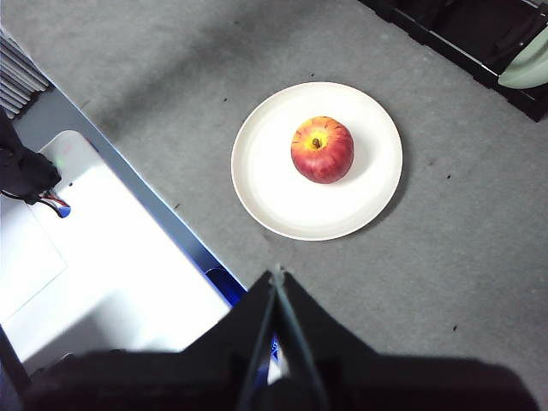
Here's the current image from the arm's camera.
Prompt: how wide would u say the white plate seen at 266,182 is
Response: 0.201 m

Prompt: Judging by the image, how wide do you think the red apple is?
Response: 0.067 m

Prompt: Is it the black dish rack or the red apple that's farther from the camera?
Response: The black dish rack

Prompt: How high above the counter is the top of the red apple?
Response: 0.065 m

